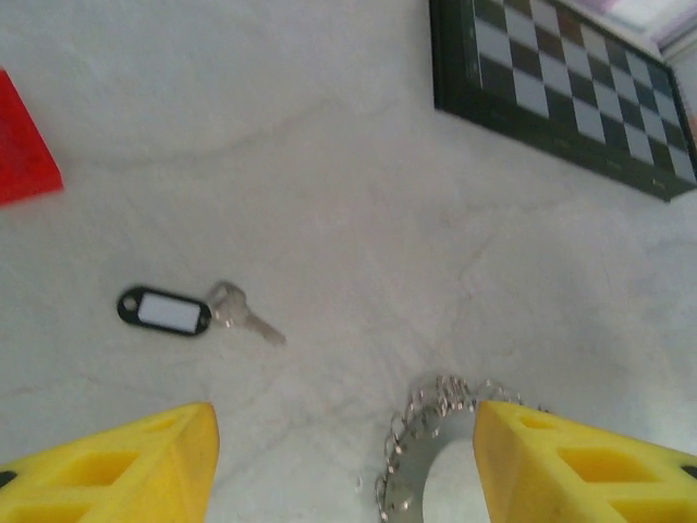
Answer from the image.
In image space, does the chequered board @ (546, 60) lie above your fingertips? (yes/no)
Yes.
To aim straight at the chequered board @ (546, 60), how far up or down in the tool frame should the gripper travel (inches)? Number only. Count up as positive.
+2.7
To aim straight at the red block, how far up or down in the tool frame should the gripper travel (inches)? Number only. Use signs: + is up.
+0.8
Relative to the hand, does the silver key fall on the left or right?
left
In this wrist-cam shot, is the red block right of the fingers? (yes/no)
No.
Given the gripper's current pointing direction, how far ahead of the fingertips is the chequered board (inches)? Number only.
15.6
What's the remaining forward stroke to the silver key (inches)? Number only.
5.7
